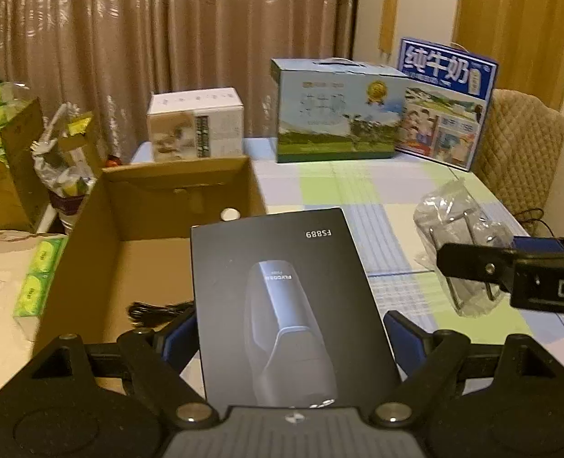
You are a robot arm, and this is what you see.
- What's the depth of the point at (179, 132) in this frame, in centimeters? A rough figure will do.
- The point at (179, 132) appears at a camera distance of 60 centimeters.
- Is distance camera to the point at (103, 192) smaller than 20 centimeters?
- No.
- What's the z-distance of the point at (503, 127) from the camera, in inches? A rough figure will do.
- The camera is separated from the point at (503, 127) by 30 inches.
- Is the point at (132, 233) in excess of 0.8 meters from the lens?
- No.
